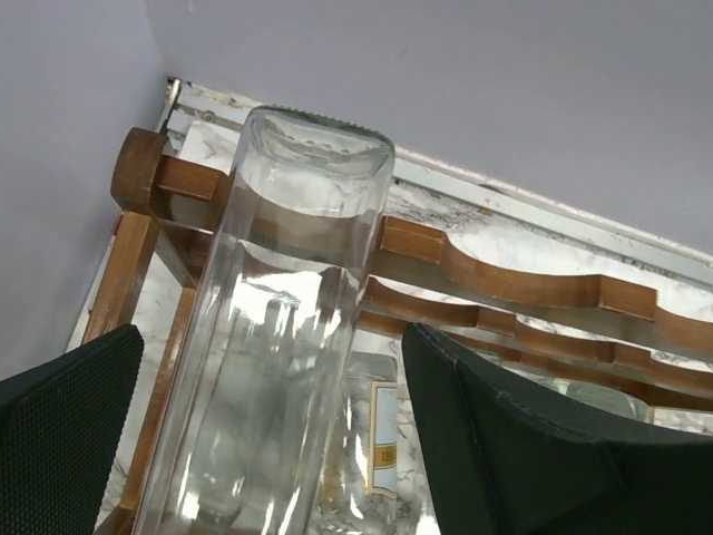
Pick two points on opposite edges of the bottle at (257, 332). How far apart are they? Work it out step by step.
True size: about 5.4 cm
Edge pixels: (192, 316), (345, 355)
Apparent size = sqrt((345 - 192)^2 + (355 - 316)^2) = 158 px
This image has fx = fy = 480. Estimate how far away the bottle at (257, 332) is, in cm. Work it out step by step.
Depth = focal length * true size / apparent size = 480 * 5.4 / 158 = 16.4 cm
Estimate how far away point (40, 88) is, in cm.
29.1
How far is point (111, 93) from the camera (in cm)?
38.6
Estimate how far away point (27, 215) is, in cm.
31.5
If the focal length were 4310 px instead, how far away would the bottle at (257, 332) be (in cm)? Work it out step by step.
Depth = focal length * true size / apparent size = 4310 * 5.4 / 158 = 147.3 cm
